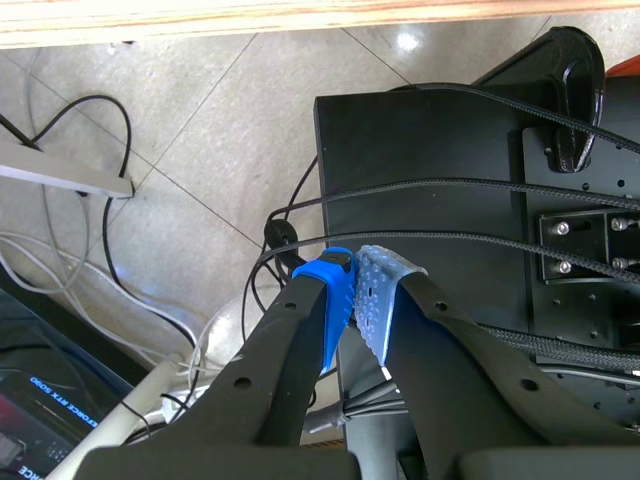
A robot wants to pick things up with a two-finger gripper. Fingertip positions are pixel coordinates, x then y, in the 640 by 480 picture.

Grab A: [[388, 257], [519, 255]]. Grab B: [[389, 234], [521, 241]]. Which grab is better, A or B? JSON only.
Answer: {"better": "B", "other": "slips"}

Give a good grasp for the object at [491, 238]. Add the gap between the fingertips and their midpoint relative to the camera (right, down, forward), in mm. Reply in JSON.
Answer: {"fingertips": [[428, 254], [441, 210]], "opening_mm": 29, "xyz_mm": [69, -10, 244]}

